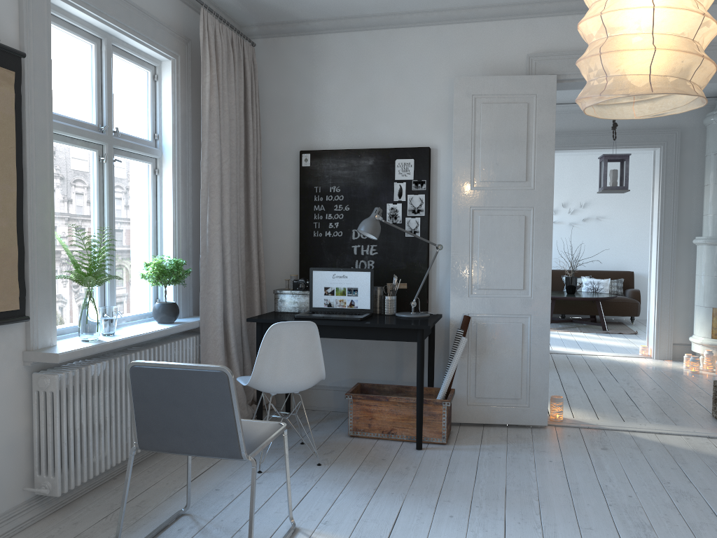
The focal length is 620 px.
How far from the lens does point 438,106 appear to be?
4.32 meters

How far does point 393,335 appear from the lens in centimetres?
374

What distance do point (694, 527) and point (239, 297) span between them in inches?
114

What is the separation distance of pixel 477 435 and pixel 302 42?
3.03 m

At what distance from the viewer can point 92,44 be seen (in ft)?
10.7

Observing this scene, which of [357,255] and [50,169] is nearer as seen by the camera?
[50,169]

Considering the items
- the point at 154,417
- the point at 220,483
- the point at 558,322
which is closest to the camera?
the point at 154,417

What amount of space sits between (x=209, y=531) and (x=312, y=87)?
3.12m

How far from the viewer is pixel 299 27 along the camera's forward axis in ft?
14.6

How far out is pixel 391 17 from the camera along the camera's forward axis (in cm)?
428

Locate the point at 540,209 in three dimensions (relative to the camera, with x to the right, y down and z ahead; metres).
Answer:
(1.21, -0.47, 4.11)

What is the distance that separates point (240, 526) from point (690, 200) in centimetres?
606

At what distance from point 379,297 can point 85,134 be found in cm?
208

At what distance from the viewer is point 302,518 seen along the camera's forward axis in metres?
2.78

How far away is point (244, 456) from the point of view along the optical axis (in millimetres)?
2267

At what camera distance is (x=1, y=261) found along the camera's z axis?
2.53 metres

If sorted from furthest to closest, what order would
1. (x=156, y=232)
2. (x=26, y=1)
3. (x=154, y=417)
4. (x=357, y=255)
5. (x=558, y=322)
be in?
1. (x=558, y=322)
2. (x=357, y=255)
3. (x=156, y=232)
4. (x=26, y=1)
5. (x=154, y=417)

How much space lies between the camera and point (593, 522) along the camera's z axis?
277 centimetres

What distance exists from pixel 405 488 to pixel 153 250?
81.6 inches

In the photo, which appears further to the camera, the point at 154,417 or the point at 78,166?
the point at 78,166

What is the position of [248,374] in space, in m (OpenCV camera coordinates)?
(-0.76, 0.65, 4.28)

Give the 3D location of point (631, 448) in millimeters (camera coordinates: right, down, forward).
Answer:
(1665, 1027, 3791)

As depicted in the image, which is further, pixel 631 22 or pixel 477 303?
pixel 477 303
